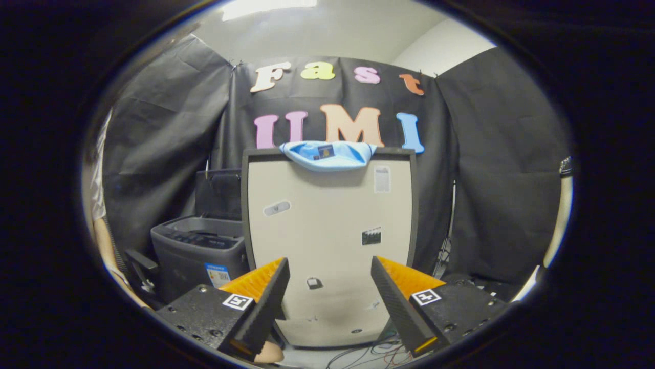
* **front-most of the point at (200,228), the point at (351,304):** the point at (351,304)
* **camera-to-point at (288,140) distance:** 0.80m
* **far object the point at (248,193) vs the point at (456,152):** the point at (456,152)
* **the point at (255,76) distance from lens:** 0.77m
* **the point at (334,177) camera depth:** 0.32m
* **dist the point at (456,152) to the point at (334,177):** 1.04m
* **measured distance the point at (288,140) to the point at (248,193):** 0.57m
